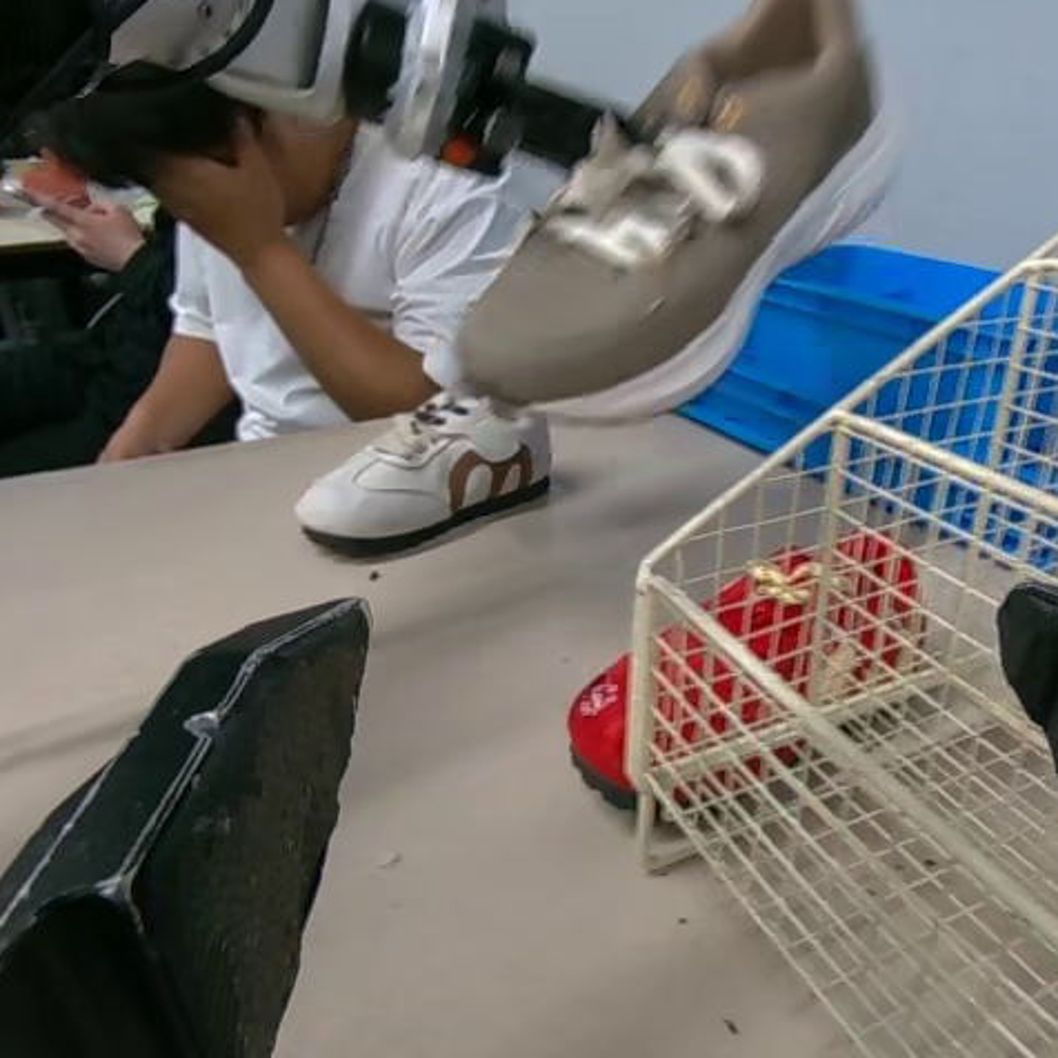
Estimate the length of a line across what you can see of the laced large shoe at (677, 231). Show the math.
True size ≈ 17.6 cm
Endpoints: (516, 404), (863, 34)
Size in the image = √((863 − 516)² + (404 − 34)²) = 507 px
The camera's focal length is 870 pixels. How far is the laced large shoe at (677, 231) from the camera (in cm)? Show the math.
Distance = focal length × true size ÷ size in the image = 870 × 17.6 ÷ 507 = 30.2 cm
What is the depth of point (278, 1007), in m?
0.074
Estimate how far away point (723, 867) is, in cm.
27.8
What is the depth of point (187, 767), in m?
0.063
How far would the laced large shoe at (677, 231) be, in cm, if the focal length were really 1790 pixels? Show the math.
Distance = focal length × true size ÷ size in the image = 1790 × 17.6 ÷ 507 = 62.1 cm
